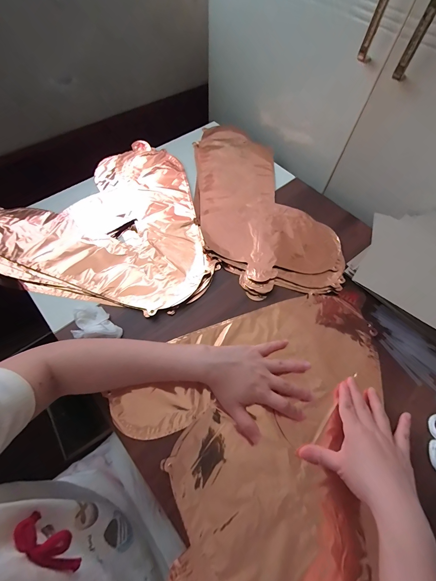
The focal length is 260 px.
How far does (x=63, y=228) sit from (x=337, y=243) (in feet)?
1.676

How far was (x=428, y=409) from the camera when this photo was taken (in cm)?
35.7

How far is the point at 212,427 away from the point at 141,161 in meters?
0.563

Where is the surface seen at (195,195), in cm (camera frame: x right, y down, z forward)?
(-4.7, -20.0, 54.1)

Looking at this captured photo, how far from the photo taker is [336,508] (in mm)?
306

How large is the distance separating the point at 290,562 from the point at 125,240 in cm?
50.2

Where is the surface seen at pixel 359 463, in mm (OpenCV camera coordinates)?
(157, 192, 286)

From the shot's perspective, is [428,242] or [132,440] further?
[428,242]

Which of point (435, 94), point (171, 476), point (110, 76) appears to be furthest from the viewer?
point (110, 76)

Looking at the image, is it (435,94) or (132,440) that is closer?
(132,440)

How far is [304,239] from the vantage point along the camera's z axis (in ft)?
1.608

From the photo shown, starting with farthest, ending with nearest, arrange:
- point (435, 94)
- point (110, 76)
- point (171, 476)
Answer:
point (110, 76), point (435, 94), point (171, 476)

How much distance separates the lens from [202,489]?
308 mm

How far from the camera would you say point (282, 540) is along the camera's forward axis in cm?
29.0

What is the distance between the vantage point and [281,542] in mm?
289

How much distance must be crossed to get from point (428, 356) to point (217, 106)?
911mm

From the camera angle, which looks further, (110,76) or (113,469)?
(110,76)

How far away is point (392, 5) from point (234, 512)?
0.695 meters

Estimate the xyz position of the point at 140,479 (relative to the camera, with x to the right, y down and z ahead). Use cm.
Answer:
(-12.8, 31.3, 42.6)

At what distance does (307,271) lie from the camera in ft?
1.507

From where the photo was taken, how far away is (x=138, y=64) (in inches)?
33.84

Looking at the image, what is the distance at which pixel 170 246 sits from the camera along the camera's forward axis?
1.541 feet

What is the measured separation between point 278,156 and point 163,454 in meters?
0.645
